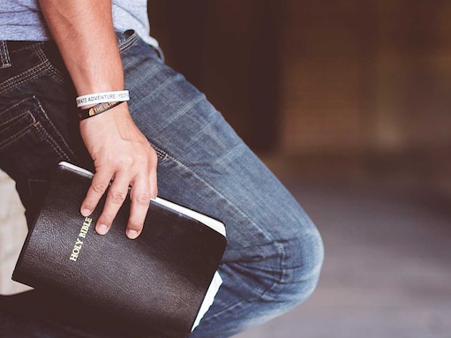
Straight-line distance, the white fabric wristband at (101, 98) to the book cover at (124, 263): 0.20 metres.
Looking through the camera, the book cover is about 1.42 metres away.
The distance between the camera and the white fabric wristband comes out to 1.39 metres.
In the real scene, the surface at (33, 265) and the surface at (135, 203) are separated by 0.14 metres, point to point.
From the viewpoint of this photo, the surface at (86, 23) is 1.38 metres away.
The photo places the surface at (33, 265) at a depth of 1.41 metres.
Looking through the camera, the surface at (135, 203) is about 1.39 metres away.
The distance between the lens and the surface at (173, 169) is 1.46 metres.
